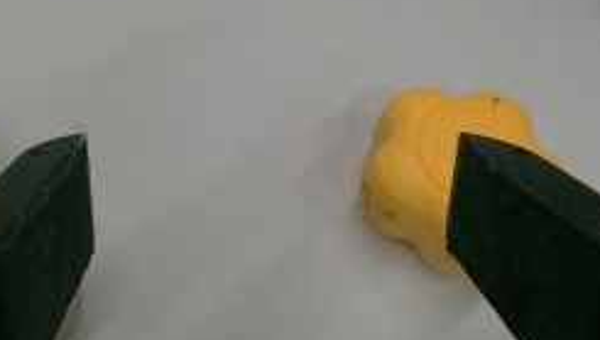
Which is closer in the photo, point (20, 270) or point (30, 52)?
point (20, 270)

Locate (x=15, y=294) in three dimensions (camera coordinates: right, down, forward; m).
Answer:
(-0.037, 0.016, 0.065)

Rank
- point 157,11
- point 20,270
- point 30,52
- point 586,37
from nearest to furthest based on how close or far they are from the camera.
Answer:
point 20,270
point 30,52
point 157,11
point 586,37

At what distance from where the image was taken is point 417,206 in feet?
0.566

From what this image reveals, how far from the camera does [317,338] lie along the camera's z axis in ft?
0.587

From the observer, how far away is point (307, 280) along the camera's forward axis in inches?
7.40

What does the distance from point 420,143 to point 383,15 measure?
0.325 ft

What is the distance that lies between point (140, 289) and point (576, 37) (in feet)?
0.730

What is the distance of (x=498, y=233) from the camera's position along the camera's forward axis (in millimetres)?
93

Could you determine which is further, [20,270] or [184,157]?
[184,157]

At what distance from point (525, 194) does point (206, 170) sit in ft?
0.444

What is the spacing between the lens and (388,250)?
197 millimetres

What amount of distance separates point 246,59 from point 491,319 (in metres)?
0.136

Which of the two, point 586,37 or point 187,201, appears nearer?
point 187,201

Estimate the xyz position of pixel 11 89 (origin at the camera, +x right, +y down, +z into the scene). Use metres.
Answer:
(-0.122, -0.034, 0.208)

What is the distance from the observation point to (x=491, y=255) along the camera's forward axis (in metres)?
0.096

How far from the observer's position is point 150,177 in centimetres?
19.8

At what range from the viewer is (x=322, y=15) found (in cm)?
25.0

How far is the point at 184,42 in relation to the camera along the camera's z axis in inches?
9.12

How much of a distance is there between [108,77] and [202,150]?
0.055 m

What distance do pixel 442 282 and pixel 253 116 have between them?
3.67 inches

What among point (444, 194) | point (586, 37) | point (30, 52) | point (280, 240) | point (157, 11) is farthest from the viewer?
point (586, 37)

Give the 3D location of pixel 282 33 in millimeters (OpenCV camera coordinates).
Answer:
(-8, -63, 242)
